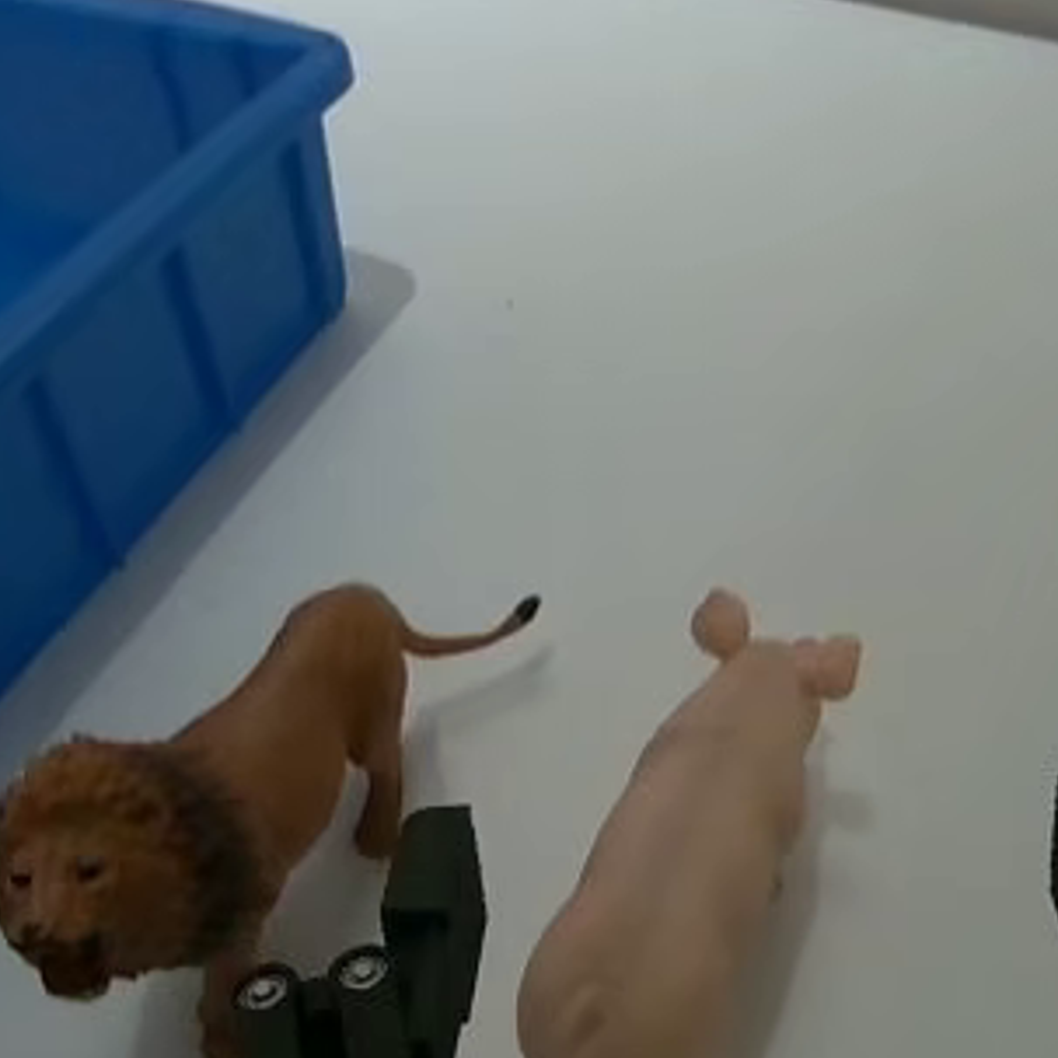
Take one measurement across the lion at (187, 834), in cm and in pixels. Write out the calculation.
Real size ≈ 8.0 cm
Endpoints: (66, 996), (372, 588)
Size in pixels = √((372 − 66)² + (996 − 588)²) = 510 px
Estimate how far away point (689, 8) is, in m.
0.505
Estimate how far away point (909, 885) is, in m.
0.255
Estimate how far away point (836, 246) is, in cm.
40.1
